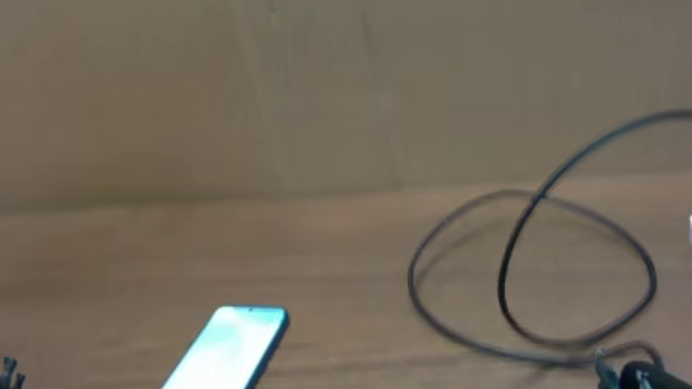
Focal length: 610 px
Can you estimate how far the brown cardboard wall located at (287, 2) is from the spot at (81, 219)? 17.2 in
what is distance of the brown cardboard wall located at (287, 2) to the camera 24.5 in
In terms of distance from the camera, does the spot at (657, 111) exceed the spot at (425, 388)? yes
how far is the phone located at (210, 382) from the spot at (444, 352) in real life 7.2 in
the camera and the phone located at (210, 382) more than 10 in apart? yes
What's the distance to the spot at (193, 360) from the camera position? 19.9 in
Say the depth of the spot at (81, 219). 32.6 in
